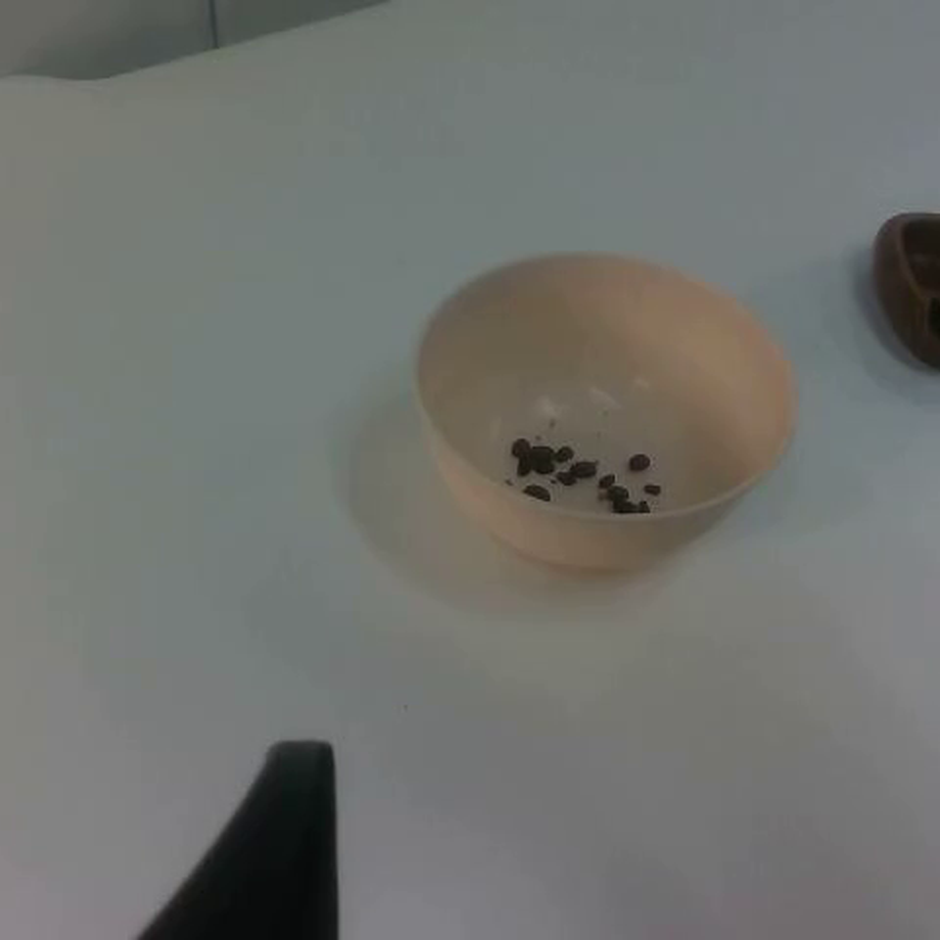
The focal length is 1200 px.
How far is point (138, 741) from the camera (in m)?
0.435
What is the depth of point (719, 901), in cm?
40.2
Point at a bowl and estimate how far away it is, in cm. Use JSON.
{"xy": [606, 357], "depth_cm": 52.9}
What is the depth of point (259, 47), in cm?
74.5
